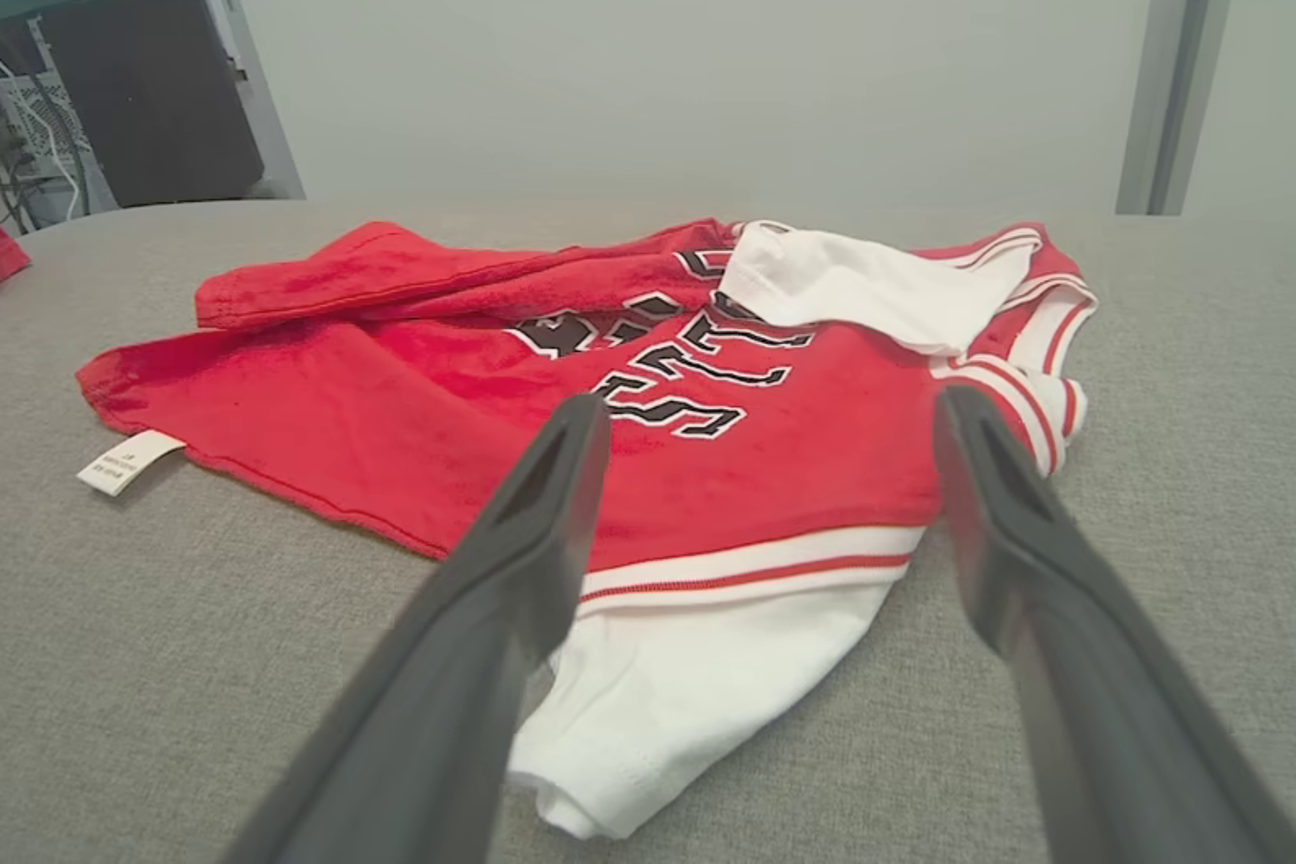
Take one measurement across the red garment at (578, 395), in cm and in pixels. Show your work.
Real span ≈ 41.5 cm
Edges: (87, 398), (1076, 393)
Apparent span = √((1076 - 87)² + (398 - 393)²) = 989 px
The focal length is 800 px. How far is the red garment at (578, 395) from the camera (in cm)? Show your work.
Depth = focal length · real span / apparent span = 800 · 41.5 / 989 = 33.6 cm
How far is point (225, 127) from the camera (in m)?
1.861
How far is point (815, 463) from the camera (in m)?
0.275
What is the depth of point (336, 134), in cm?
97.0
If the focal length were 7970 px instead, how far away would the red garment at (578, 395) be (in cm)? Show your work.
Depth = focal length · real span / apparent span = 7970 · 41.5 / 989 = 334.4 cm
